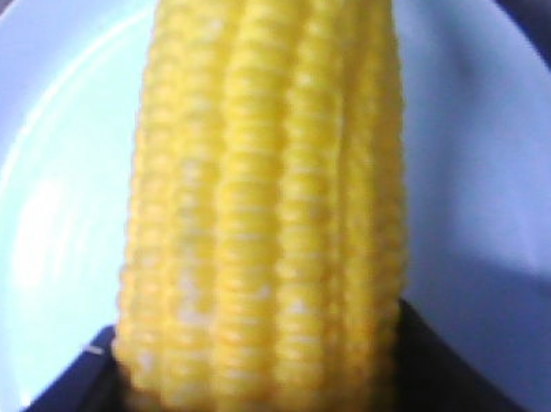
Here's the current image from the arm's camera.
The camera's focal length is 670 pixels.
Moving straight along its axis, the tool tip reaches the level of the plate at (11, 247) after 8.1 cm.
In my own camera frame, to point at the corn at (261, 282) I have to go up.
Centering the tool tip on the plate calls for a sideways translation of 7.3 cm to the left.
